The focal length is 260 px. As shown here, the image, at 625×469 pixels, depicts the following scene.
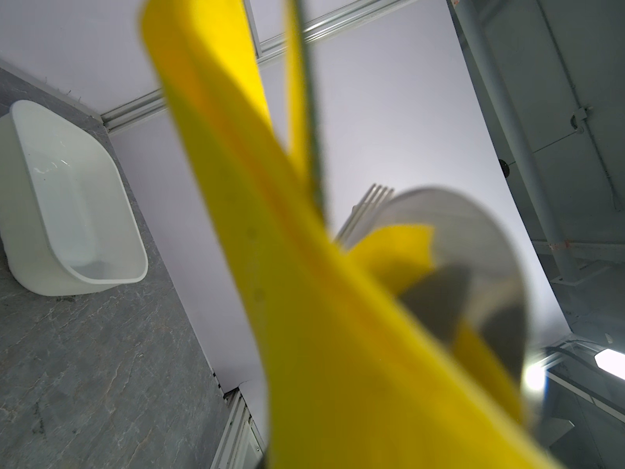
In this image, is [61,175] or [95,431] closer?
[95,431]

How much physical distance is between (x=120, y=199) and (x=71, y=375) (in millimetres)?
254

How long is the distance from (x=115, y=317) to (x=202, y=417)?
25.5cm

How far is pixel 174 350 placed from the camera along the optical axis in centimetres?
52.6

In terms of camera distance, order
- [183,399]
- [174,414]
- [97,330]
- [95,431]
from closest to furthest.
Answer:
[95,431] < [97,330] < [174,414] < [183,399]

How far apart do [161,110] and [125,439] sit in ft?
2.091

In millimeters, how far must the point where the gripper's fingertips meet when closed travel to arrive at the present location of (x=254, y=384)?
724

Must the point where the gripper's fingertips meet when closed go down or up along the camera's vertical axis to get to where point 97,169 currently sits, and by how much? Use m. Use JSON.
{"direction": "up", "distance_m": 0.154}

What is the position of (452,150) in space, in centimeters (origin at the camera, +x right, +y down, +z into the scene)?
(39.5, -22.1, 73.5)

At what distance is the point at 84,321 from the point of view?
36.5cm

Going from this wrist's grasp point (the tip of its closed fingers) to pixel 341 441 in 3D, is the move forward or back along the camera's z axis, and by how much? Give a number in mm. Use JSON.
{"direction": "back", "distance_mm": 30}

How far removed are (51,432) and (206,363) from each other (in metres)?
0.352

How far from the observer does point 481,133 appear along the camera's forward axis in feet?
2.431

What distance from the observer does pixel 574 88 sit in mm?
2143

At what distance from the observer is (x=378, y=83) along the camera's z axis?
2.319 ft

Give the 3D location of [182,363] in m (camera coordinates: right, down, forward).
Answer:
(-0.260, 0.241, 0.533)

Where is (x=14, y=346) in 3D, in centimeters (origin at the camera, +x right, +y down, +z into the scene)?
(-31.1, 10.9, 27.9)

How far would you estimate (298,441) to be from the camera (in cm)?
6.4

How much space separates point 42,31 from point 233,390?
2.558ft

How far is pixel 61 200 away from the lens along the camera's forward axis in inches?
15.91

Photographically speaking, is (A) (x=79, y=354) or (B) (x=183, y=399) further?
(B) (x=183, y=399)

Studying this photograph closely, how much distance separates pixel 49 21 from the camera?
16.12 inches

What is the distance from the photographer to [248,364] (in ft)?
2.341

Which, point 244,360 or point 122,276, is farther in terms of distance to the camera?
point 244,360

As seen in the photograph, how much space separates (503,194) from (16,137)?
0.995 metres

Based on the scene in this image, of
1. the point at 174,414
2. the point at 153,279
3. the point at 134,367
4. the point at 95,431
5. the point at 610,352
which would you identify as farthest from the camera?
the point at 610,352

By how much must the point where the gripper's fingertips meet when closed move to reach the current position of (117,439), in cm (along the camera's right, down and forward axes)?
(-25.1, 19.6, 24.9)
